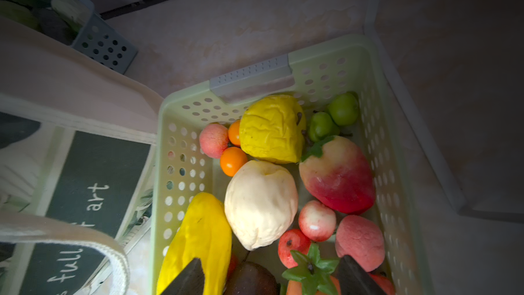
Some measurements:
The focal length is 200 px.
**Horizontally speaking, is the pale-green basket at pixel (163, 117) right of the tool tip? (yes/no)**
no

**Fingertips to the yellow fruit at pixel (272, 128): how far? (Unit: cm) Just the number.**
11.3

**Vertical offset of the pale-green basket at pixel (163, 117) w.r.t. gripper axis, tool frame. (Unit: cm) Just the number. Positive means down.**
-2.8

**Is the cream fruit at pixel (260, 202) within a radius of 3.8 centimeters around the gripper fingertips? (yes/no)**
no

